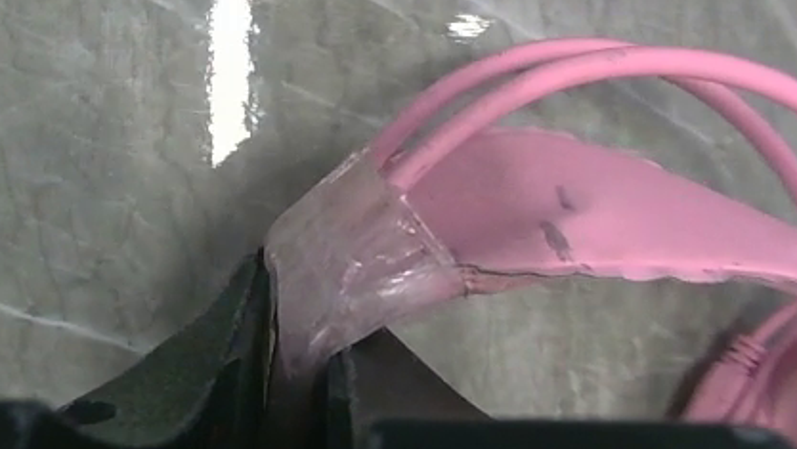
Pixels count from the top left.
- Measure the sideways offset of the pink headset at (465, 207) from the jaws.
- right by 2.8 cm
